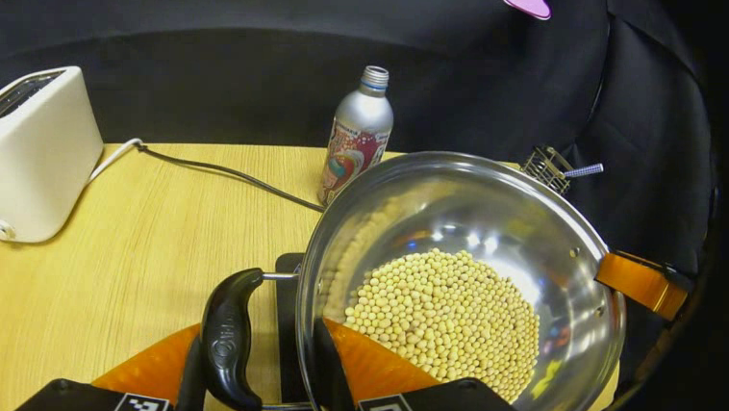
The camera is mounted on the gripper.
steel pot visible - Yep.
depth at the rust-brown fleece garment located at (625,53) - Not found.
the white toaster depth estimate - 14.4 cm.
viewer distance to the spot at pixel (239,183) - 37.0 cm.
